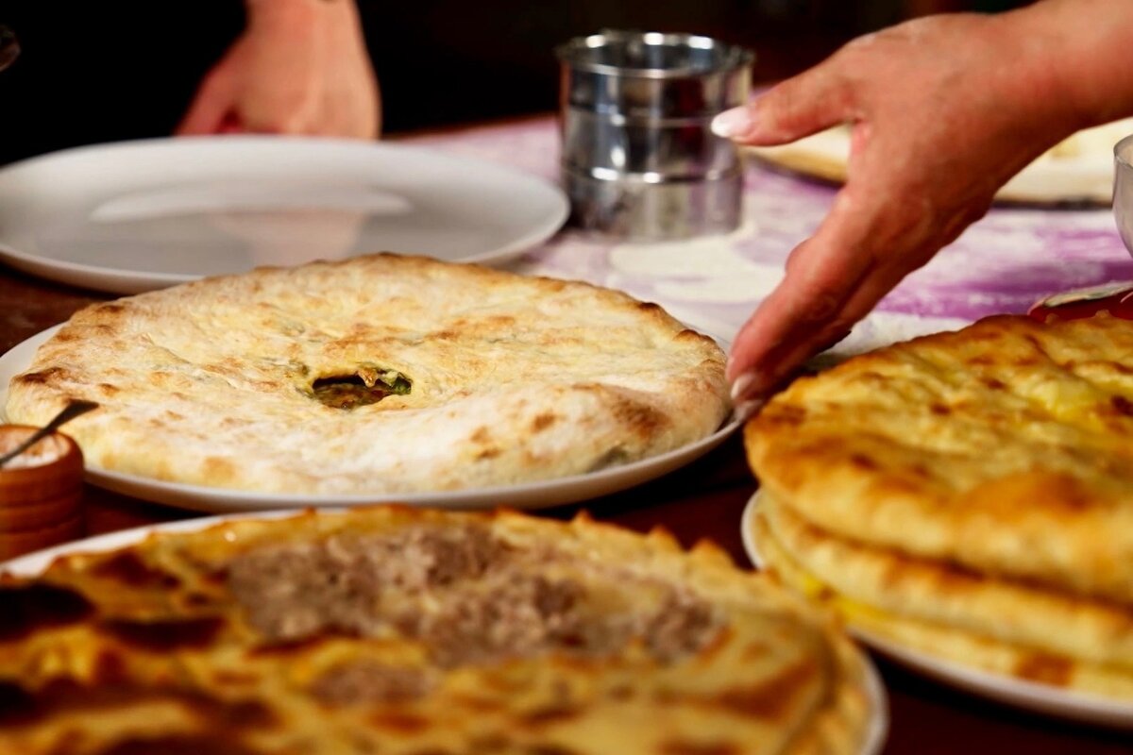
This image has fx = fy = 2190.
<question>What width must the gripper clear to close on the metal utensil at (651, 132) (metres)?</question>
<answer>0.104 metres.</answer>
<question>need distance the metal utensil at (651, 132) to the hole in pie center at (359, 387)
In metres, please.</question>
<answer>0.346 metres.</answer>
<question>Along whichever side is longest, how long is the hole in pie center at (359, 387) (metres)?</question>
<answer>0.040 metres.</answer>
